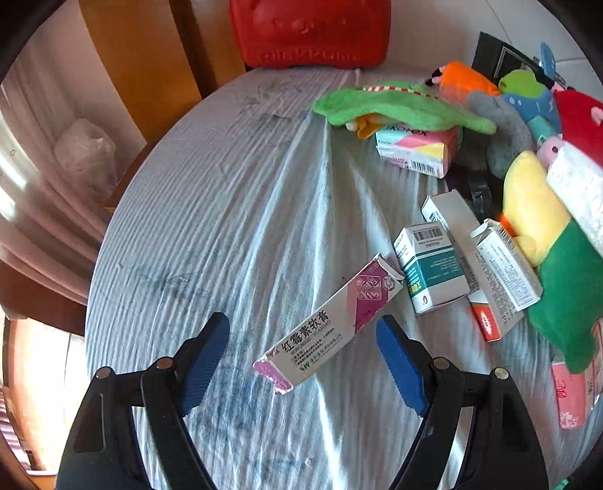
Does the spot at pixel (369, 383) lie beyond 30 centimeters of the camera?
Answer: No.
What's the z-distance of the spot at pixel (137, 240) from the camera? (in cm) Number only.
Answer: 18.6
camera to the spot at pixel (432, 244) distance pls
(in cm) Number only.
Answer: 14.0
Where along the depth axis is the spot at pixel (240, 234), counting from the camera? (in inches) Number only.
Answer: 7.0
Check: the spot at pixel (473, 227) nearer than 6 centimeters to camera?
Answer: No.
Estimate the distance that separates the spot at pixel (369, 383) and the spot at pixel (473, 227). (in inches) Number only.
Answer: 5.4
